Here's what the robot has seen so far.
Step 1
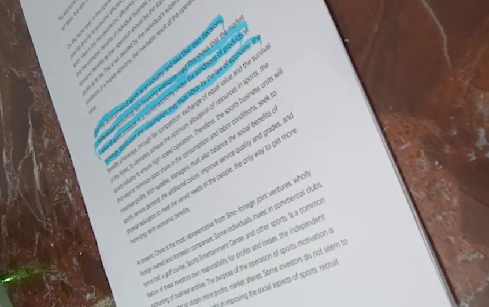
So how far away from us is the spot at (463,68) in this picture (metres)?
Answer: About 0.127 metres.
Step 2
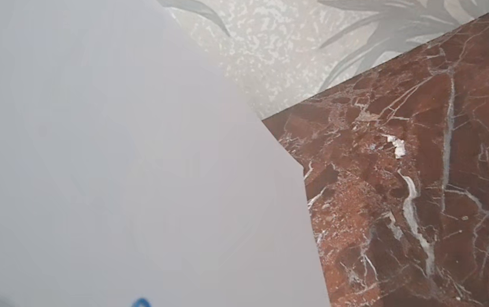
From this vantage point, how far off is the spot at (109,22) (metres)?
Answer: Around 0.187 metres.
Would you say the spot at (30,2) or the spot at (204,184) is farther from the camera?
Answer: The spot at (204,184) is the more distant one.
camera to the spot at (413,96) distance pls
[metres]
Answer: 0.458 metres.
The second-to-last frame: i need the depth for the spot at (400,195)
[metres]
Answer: Somewhere near 0.148 metres.
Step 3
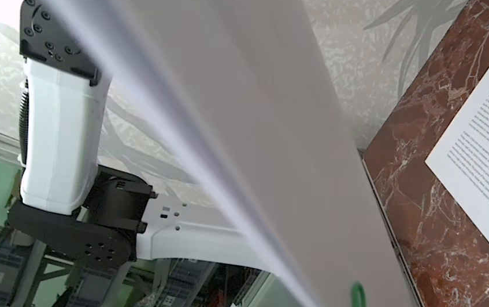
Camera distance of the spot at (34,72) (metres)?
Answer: Roughly 0.360 metres.
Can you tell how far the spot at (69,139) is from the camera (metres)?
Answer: Around 0.404 metres.
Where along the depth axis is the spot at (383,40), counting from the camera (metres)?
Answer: Roughly 0.717 metres from the viewpoint.
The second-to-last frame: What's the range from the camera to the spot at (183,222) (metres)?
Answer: 0.159 metres.
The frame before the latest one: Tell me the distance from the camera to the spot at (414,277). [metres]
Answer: About 0.279 metres from the camera.
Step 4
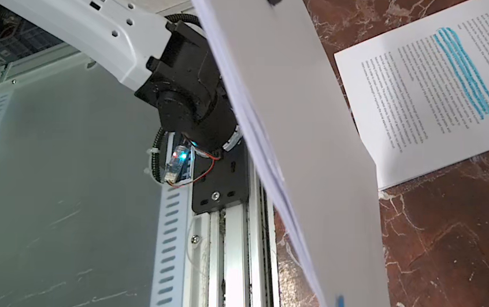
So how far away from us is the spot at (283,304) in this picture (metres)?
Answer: 0.394 metres, roughly.
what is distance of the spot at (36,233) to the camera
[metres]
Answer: The camera is 0.603 metres from the spot at (36,233).
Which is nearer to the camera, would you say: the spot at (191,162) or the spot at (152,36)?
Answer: The spot at (152,36) is the nearer one.
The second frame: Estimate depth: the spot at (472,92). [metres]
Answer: Its depth is about 0.396 metres.
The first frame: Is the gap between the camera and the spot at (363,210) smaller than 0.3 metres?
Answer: yes
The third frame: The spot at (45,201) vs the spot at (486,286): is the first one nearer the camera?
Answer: no
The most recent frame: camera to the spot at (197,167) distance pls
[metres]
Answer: 0.523 metres.
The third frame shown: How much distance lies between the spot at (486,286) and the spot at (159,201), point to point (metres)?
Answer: About 0.402 metres.
